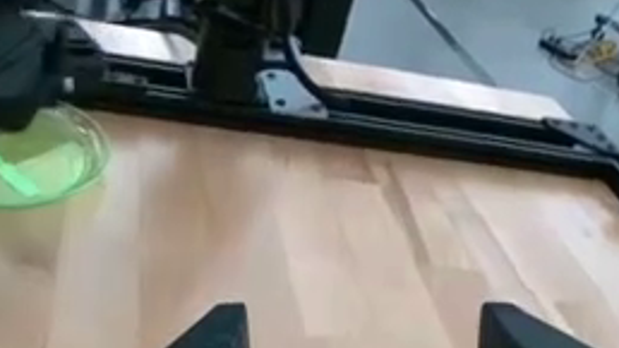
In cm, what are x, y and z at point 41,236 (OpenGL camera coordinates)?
(-16.0, -3.7, -45.9)

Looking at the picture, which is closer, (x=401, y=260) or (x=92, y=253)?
(x=92, y=253)

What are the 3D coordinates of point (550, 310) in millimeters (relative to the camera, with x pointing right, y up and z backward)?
(164, -94, -531)

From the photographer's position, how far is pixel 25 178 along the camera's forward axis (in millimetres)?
505

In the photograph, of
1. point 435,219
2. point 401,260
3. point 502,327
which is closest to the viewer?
point 502,327

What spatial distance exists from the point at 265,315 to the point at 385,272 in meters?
0.104

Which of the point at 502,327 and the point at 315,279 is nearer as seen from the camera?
the point at 502,327

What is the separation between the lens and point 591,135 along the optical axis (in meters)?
0.778

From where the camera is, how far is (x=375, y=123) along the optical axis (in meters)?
0.683

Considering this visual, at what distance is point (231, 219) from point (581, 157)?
1.226 ft

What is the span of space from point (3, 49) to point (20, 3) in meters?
0.031

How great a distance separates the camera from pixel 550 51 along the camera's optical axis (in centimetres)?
423.3

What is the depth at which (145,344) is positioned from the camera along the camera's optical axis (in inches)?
15.90

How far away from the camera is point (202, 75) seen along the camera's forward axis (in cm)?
63.2

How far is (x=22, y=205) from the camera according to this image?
18.92 inches

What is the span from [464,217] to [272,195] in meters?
0.155

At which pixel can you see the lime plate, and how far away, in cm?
[27, 171], 51.4 cm

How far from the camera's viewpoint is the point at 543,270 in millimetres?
574
